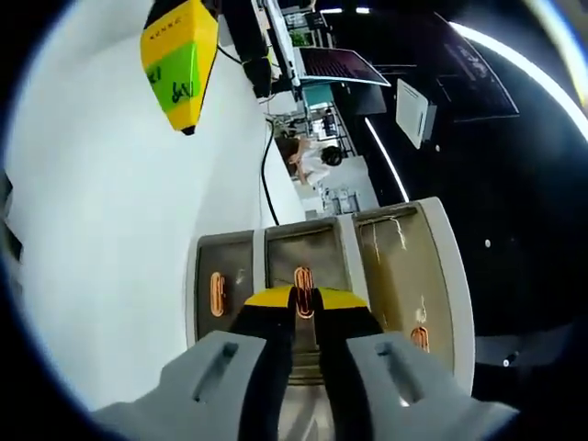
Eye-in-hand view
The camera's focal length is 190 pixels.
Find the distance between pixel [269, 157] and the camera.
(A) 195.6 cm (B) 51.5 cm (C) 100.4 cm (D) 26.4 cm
(B) 51.5 cm
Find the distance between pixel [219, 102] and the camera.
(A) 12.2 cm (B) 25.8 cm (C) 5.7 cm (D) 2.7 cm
(B) 25.8 cm
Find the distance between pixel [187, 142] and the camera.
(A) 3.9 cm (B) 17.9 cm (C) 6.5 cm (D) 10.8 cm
(B) 17.9 cm
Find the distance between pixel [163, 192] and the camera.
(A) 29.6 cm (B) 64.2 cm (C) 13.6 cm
(C) 13.6 cm
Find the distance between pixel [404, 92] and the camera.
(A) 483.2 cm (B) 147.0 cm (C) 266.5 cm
(C) 266.5 cm
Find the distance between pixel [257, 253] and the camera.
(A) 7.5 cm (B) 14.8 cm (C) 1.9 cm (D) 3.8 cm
(B) 14.8 cm
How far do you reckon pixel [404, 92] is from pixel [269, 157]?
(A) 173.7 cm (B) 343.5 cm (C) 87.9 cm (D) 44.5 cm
(B) 343.5 cm
